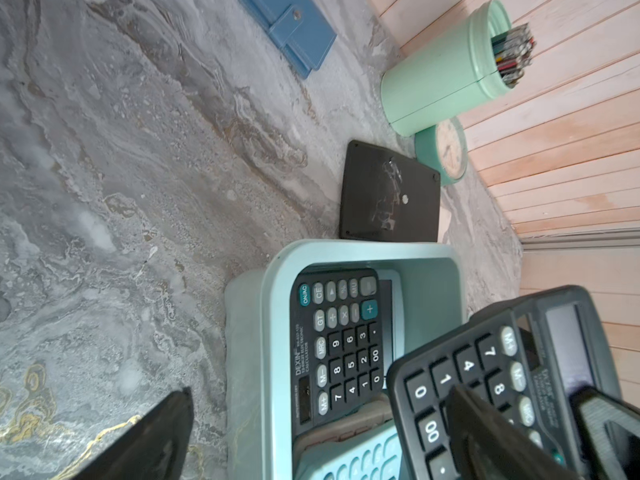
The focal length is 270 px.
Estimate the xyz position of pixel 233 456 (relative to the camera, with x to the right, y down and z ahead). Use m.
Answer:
(-0.079, 0.184, 0.240)

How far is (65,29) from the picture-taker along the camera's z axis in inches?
8.00

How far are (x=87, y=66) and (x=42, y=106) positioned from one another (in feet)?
0.145

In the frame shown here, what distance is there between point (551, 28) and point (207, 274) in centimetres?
59.5

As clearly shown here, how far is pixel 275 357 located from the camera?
5.31 inches

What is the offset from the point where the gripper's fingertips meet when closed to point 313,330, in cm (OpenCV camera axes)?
(-0.5, 1.3, 11.3)

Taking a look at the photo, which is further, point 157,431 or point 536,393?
point 536,393

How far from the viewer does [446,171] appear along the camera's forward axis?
1.533ft

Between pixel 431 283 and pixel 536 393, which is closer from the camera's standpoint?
pixel 536 393

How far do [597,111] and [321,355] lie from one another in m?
0.651

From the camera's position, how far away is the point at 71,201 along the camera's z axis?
198 millimetres

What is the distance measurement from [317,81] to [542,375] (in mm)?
358

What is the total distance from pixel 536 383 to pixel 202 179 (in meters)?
0.296

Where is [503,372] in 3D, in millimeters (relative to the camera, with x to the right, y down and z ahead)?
(116, 78, 168)

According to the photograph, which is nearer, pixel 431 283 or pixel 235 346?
pixel 235 346

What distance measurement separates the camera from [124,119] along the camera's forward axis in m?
0.222

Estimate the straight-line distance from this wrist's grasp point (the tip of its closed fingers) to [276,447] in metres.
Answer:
0.062

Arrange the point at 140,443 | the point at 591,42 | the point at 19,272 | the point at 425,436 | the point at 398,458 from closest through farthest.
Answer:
the point at 140,443
the point at 425,436
the point at 19,272
the point at 398,458
the point at 591,42

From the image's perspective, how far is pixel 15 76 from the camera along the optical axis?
186 mm

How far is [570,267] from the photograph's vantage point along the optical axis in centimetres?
75.2

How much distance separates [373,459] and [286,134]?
0.318 meters

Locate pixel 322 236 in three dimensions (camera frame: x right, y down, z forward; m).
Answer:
(0.002, -0.003, 0.340)

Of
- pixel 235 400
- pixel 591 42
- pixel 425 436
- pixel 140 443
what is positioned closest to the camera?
pixel 140 443

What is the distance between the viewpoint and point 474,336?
0.550 feet

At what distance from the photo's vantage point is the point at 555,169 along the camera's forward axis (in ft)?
2.028

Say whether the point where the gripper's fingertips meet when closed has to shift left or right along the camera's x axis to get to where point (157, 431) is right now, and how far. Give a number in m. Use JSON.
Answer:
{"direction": "left", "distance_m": 0.047}

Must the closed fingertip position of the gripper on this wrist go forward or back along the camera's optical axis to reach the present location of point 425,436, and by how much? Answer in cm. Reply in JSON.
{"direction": "forward", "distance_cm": 5.2}
